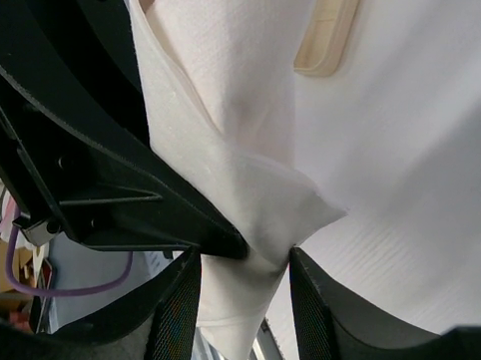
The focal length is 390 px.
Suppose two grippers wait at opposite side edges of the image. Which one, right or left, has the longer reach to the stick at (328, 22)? left
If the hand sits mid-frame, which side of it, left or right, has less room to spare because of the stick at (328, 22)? right
